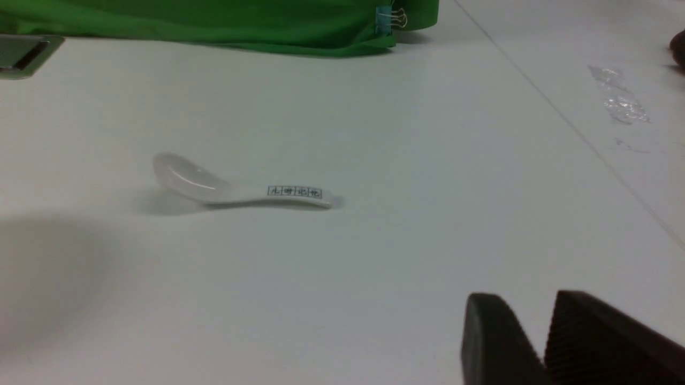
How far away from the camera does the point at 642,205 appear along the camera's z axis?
0.403 metres

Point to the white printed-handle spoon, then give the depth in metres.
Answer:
[241, 193], 0.359 metres

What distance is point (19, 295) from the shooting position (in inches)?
10.84

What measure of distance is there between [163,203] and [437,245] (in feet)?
0.648

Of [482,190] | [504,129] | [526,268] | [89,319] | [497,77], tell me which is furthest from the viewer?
[497,77]

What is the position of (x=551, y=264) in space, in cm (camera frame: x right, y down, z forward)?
(13.7, 4.4, 33.5)

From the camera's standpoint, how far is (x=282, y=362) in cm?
25.5

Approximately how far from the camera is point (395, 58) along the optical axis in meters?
0.620

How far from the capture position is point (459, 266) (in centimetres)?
32.6

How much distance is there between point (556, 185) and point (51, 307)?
0.378m

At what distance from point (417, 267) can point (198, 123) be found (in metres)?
0.250

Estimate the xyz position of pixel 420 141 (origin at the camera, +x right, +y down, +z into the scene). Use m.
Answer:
(0.064, -0.056, 0.456)

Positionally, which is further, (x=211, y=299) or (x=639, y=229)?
(x=639, y=229)

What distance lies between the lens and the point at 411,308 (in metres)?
0.293

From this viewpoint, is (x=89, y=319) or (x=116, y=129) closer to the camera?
(x=89, y=319)

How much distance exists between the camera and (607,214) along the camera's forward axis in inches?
15.29

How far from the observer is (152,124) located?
437 millimetres

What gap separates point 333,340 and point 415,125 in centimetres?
27.1
